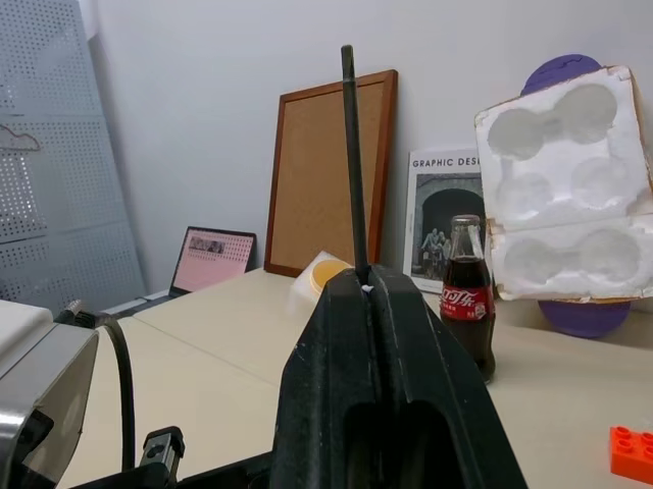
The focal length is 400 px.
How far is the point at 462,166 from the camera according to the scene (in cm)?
64.5

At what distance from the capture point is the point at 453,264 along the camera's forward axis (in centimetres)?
41.2

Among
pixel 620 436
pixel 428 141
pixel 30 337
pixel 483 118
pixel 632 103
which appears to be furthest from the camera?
pixel 428 141

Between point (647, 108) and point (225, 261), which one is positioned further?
point (225, 261)

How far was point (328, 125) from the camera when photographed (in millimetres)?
795

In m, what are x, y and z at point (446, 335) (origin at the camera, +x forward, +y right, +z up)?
(0.070, 0.022, -0.016)

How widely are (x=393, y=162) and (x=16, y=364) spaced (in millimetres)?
717

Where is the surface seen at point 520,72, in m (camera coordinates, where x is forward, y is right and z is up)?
(0.580, 0.291, 0.254)

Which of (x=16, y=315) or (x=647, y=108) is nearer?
(x=16, y=315)

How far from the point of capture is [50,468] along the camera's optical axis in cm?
10.6

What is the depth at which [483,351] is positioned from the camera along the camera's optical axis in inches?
16.44

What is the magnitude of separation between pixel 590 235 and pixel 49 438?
1.728ft

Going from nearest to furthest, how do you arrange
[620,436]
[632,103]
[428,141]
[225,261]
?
[620,436]
[632,103]
[428,141]
[225,261]

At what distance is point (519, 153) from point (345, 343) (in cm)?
53.1

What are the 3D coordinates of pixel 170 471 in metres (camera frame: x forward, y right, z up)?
(0.142, -0.054, -0.080)

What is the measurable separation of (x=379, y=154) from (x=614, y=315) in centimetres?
42.7

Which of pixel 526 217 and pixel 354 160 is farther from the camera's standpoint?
pixel 526 217

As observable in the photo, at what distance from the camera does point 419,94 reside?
0.692m

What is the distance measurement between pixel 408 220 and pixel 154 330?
46.6 cm

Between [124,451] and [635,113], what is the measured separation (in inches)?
21.54

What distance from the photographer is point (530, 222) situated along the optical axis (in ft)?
1.647

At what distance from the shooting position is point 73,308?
5.33 inches

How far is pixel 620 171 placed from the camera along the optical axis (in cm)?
43.7
